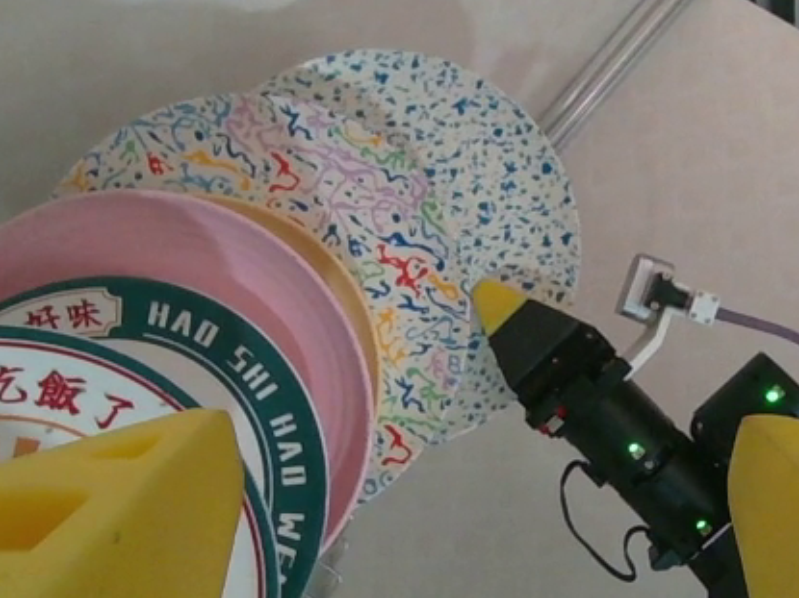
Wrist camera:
the plain pink plate near (176, 239) ahead of fingertips along the gripper's axis: 21.1 cm.
the multicoloured speckled plate near (495, 172) distance from fingertips: 39.1 cm.
side offset from the fingertips to the plain pink plate near (176, 239): Left 13.7 cm.
